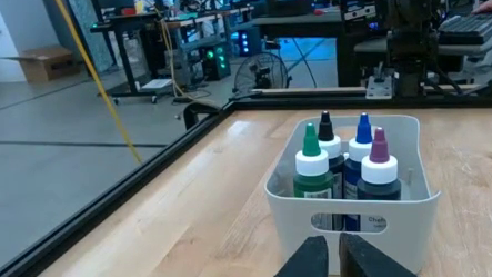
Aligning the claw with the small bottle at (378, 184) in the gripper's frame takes 54 millimeters right and 44 millimeters down.
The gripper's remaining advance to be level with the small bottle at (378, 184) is 169 millimeters.
